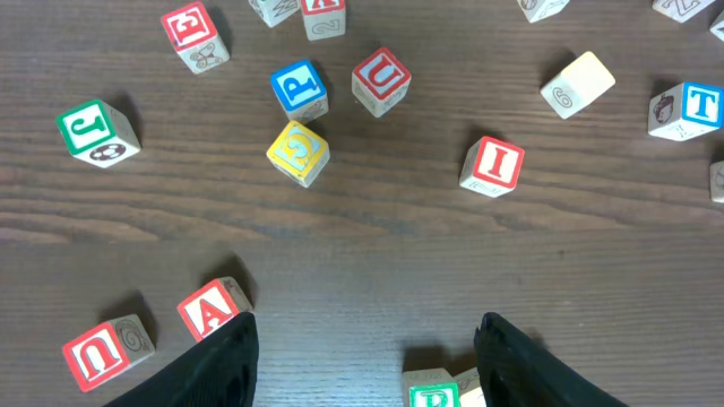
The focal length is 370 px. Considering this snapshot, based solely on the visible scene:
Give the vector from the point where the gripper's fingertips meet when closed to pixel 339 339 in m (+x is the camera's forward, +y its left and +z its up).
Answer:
(0.157, 0.017, -0.060)

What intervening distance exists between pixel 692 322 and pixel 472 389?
0.592 ft

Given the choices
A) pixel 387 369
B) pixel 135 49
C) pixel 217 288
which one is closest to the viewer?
pixel 217 288

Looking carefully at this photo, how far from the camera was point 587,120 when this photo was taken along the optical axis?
0.284m

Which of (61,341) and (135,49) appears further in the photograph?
(135,49)

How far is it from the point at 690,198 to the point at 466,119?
0.600 ft

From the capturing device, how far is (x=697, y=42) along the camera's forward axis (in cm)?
29.9

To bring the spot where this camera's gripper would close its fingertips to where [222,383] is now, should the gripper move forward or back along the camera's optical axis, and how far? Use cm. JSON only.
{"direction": "back", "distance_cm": 1.8}

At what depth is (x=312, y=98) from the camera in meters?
0.245

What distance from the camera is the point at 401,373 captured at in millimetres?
251

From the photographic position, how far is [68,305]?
0.246m

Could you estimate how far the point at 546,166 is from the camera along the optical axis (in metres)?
0.277

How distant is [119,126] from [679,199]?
0.410 meters

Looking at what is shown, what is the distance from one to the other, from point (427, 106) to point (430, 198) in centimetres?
7.1

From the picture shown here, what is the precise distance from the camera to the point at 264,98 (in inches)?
10.81

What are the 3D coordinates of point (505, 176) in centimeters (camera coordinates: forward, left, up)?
(24.3, -9.2, 1.8)

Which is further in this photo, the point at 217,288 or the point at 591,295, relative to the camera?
the point at 591,295

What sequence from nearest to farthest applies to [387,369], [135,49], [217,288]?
[217,288] → [387,369] → [135,49]

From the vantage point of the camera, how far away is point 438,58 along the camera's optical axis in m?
0.286

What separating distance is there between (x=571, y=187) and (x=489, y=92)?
9.5cm

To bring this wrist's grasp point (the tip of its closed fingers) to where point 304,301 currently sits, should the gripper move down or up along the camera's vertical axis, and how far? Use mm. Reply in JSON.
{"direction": "down", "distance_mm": 34}

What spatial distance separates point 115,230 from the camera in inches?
10.05

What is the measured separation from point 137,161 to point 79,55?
0.311ft

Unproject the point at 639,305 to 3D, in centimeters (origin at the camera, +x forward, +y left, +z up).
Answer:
(26.5, -20.0, -7.4)

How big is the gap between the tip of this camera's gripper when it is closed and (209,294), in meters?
0.159

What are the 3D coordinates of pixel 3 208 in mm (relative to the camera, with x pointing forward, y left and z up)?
(254, 252, -3)
